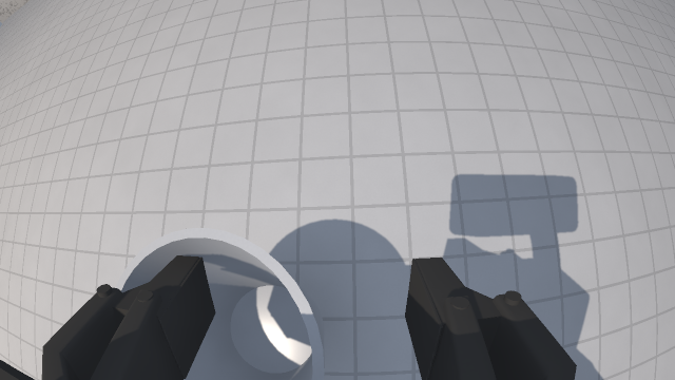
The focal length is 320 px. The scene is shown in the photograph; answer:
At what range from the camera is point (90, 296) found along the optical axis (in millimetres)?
165

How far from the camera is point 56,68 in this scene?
0.257m

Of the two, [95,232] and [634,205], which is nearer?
[634,205]

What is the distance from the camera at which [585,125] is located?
169 millimetres

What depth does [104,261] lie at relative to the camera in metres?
0.172

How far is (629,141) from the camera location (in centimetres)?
16.1

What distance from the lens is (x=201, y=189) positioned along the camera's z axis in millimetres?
181

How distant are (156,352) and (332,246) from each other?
0.358ft

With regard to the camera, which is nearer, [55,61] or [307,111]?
[307,111]

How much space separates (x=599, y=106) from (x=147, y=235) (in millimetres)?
325

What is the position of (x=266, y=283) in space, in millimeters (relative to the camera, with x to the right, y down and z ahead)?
(-35, 46, 150)

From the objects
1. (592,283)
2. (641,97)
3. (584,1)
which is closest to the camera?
(592,283)

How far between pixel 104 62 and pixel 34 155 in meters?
0.120

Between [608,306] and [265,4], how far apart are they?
12.98 inches

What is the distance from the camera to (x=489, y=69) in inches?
7.42

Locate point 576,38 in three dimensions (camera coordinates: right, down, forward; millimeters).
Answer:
(201, -128, 194)

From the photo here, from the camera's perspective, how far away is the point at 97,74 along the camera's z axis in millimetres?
234
